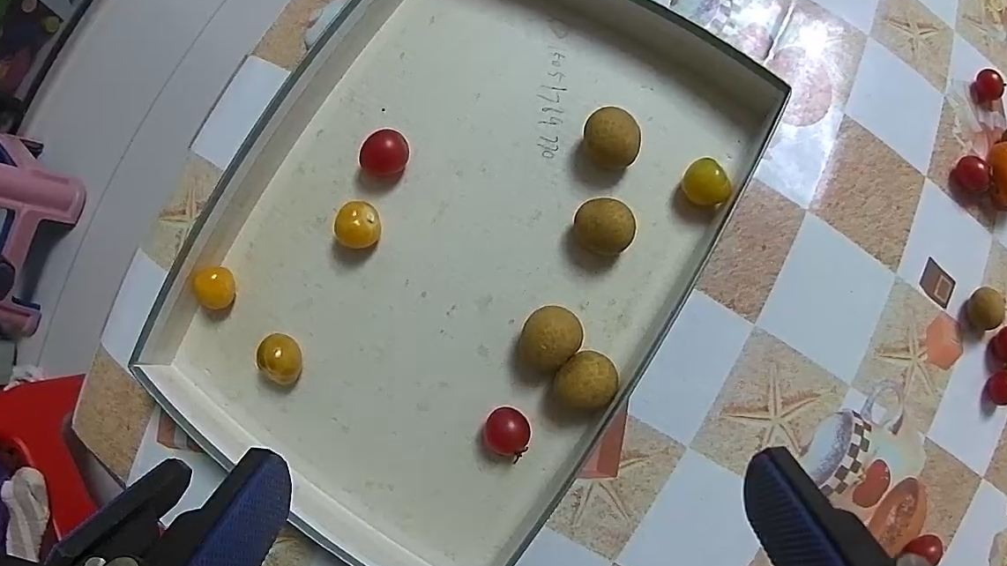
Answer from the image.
Edge to edge, the tan round fruit seen at (551, 336) spans 3.0 cm.
The image puts the tray at a depth of 26.3 cm.
